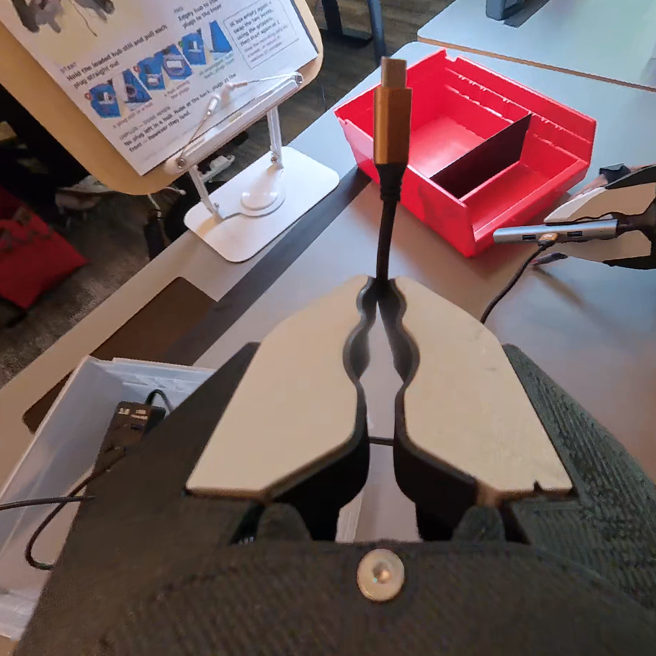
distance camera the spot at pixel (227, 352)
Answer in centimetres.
52.4
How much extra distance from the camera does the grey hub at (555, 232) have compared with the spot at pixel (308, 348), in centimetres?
24.3
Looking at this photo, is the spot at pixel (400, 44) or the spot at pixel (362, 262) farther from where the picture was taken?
spot at pixel (400, 44)
